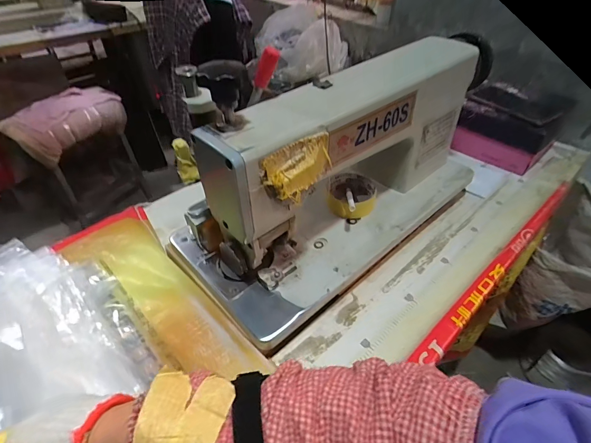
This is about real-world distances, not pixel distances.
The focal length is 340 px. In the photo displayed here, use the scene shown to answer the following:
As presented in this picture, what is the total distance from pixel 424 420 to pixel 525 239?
1.666 feet

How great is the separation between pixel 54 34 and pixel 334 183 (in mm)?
1690

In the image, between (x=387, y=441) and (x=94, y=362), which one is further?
(x=94, y=362)

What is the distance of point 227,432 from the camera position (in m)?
0.234

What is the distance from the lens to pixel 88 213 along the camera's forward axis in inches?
72.46

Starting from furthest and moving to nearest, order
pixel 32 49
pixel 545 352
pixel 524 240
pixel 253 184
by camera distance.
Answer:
1. pixel 32 49
2. pixel 545 352
3. pixel 524 240
4. pixel 253 184

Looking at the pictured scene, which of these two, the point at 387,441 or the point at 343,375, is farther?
the point at 343,375

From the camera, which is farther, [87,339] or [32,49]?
[32,49]

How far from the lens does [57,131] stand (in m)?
1.324

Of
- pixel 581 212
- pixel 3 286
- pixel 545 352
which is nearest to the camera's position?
pixel 3 286

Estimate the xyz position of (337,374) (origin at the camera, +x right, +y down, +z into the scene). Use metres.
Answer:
(0.031, 0.113, 0.253)

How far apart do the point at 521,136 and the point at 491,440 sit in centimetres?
67.2

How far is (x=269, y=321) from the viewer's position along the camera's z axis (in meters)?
0.424

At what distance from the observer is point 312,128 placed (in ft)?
1.168

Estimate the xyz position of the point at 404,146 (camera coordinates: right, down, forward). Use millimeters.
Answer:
(171, -117, 538)

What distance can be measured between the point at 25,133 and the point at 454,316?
1544 mm

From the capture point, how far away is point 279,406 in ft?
0.788

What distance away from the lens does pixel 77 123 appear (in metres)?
1.388

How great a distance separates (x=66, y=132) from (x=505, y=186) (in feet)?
4.952

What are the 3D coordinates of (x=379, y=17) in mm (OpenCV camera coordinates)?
(336, -822, 1380)

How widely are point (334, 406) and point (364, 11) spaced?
166.8 cm

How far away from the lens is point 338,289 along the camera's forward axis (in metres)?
0.451

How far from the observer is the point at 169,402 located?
0.244 meters
